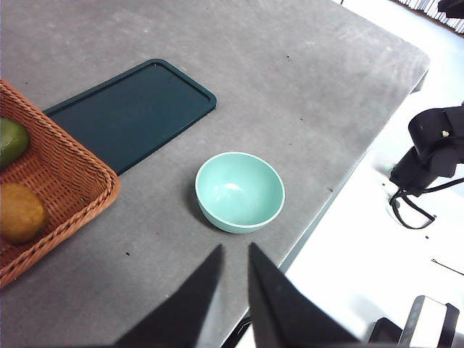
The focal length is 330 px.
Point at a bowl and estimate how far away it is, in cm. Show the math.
Location: (239, 190)
Edges: (200, 208), (278, 174)
Size in the image = √((278 - 200)² + (208 - 174)²) = 85 px
Physical size ≈ 12.2 cm
Depth = focal length · physical size / size in the image = 330 · 12.2 / 85 = 47.4 cm
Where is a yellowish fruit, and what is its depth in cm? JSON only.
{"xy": [21, 212], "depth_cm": 35.5}
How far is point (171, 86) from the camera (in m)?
0.601
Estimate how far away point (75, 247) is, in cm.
39.8
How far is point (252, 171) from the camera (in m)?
0.489
